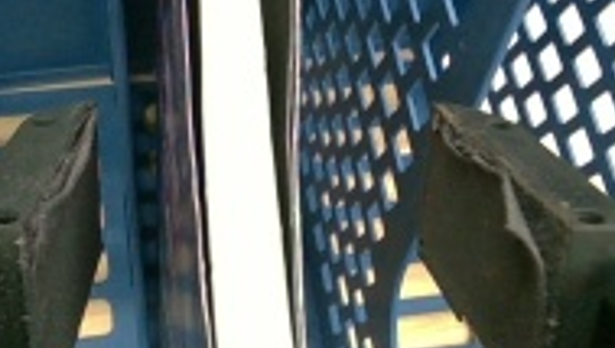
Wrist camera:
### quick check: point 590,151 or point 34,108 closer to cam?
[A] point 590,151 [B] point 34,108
[A] point 590,151

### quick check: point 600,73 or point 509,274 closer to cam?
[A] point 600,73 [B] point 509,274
[B] point 509,274

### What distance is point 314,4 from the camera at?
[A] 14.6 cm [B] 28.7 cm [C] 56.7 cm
[B] 28.7 cm

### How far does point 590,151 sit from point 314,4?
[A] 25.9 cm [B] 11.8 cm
[B] 11.8 cm

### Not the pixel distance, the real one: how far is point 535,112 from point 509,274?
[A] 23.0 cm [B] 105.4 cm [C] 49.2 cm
[A] 23.0 cm

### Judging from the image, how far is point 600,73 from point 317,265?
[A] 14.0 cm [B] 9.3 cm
[A] 14.0 cm

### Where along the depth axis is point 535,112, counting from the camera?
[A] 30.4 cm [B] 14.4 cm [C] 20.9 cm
[A] 30.4 cm

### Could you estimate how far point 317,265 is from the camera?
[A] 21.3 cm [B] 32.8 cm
[B] 32.8 cm

